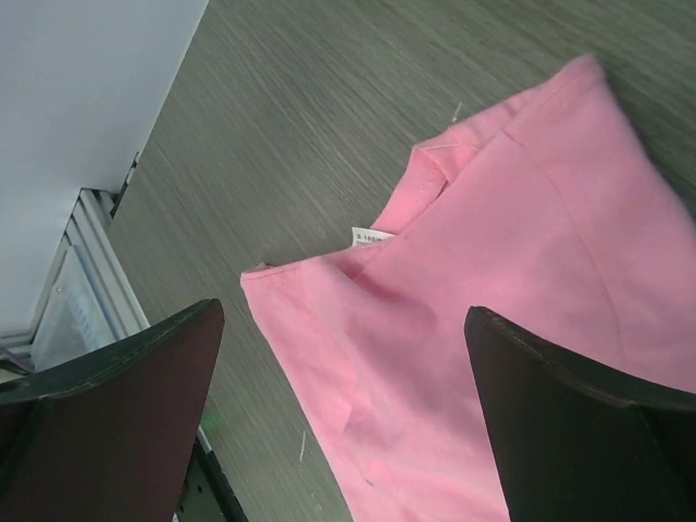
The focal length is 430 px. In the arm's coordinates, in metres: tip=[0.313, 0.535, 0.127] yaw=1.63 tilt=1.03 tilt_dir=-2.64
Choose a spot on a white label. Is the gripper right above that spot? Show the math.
White label: at (363, 236)
Going straight down, the gripper lands at: (451, 296)
Offset right in the picture: about -0.053 m
Offset up in the picture: about 0.034 m
Picture right, in the arm's axes = (cos(yaw), sin(yaw)) = (cos(1.63), sin(1.63)) = (-0.059, 0.998)
Picture up, in the arm's axes = (-sin(yaw), cos(yaw)) = (-0.998, -0.059)
Move = offset right * picture right + offset up * picture up = -0.053 * (-0.059, 0.998) + 0.034 * (-0.998, -0.059) = (-0.031, -0.055) m
New position = tip + move = (0.313, 0.535) + (-0.031, -0.055) = (0.282, 0.480) m
Distance to move = sqrt((-0.031)^2 + (-0.055)^2) = 0.063 m
Lined up (within 0.02 m)? 0.063 >= 0.02, so no
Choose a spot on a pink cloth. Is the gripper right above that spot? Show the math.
Pink cloth: at (535, 214)
Going straight down, the gripper lands at: (451, 296)
Offset right in the picture: about 0.044 m
Offset up in the picture: about 0.040 m
Picture right, in the arm's axes = (cos(yaw), sin(yaw)) = (cos(1.63), sin(1.63)) = (-0.059, 0.998)
Picture up, in the arm's axes = (-sin(yaw), cos(yaw)) = (-0.998, -0.059)
Move = offset right * picture right + offset up * picture up = 0.044 * (-0.059, 0.998) + 0.040 * (-0.998, -0.059) = (-0.043, 0.042) m
New position = tip + move = (0.313, 0.535) + (-0.043, 0.042) = (0.270, 0.577) m
Distance to move = sqrt((-0.043)^2 + 0.042^2) = 0.060 m
Lined up (within 0.02 m)? 0.060 >= 0.02, so no
